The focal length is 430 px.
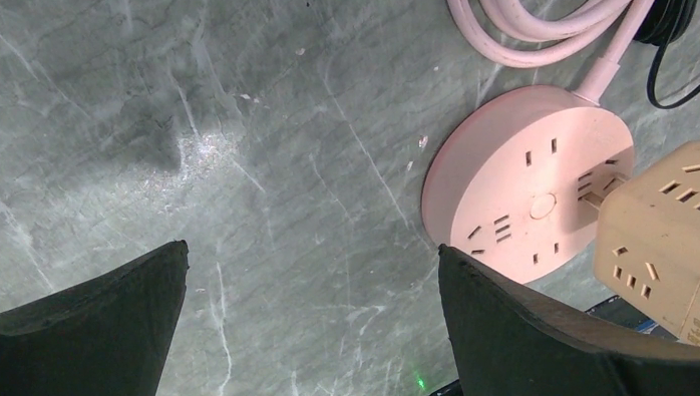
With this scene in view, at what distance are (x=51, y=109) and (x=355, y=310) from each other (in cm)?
17.7

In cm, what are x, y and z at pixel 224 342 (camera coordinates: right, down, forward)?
(-6.7, 7.7, 22.7)

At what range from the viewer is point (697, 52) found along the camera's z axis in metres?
0.232

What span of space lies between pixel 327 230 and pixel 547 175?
104mm

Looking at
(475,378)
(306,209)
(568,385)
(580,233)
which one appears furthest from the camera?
(580,233)

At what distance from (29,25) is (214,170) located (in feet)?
0.250

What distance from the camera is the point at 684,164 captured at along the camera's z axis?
0.178m

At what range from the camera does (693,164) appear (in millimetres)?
176

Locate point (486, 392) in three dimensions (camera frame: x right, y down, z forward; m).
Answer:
(0.033, 0.047, 0.105)

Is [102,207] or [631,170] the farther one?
[631,170]

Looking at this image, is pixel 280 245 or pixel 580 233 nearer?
pixel 280 245

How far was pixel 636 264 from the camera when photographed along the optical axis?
178mm

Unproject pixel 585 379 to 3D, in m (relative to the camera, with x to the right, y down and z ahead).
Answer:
(0.035, 0.027, 0.066)

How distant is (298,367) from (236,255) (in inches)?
3.86

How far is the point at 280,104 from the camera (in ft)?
0.556

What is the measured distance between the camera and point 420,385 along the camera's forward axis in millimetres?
316

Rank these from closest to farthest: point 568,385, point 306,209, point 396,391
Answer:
1. point 568,385
2. point 306,209
3. point 396,391

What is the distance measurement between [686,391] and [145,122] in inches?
6.38

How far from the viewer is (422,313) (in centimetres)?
27.1

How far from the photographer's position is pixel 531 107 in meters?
0.187

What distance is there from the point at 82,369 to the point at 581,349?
9.2 cm

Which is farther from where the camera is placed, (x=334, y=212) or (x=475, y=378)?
(x=334, y=212)

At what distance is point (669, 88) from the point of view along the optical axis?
240mm
